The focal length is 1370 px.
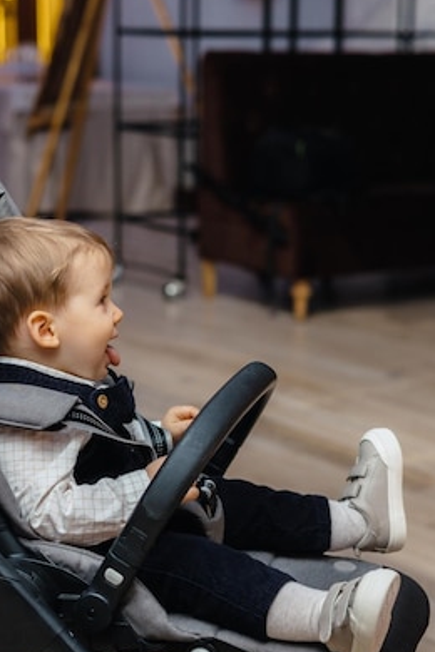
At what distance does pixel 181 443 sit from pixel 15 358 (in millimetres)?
313

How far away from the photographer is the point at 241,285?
5.45m

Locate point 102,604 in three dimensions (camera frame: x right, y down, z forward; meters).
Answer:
(-0.11, 0.26, 1.25)

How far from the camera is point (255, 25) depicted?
789cm

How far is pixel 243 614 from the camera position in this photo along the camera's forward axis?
1.30 metres

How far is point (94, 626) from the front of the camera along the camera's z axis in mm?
1266

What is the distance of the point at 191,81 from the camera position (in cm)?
731

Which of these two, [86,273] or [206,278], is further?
[206,278]

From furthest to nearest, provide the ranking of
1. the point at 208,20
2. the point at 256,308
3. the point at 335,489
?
1. the point at 208,20
2. the point at 256,308
3. the point at 335,489

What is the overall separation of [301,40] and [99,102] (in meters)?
1.19

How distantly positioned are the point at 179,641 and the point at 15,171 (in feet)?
17.4

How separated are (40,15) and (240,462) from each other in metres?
7.14

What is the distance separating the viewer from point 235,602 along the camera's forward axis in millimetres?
1303

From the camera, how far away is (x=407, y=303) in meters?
5.09

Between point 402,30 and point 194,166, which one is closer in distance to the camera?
point 194,166

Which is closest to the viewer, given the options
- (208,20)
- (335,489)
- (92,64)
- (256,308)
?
(335,489)

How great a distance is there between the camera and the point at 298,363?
4.09 meters

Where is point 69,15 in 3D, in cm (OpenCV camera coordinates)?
(-62, -130, 575)

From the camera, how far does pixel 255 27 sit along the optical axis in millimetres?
7910

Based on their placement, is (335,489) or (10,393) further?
(335,489)

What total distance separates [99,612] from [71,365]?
31 centimetres

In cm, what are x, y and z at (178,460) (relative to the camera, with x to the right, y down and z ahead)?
(-3, 12, 121)

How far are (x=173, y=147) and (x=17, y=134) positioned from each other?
1004mm
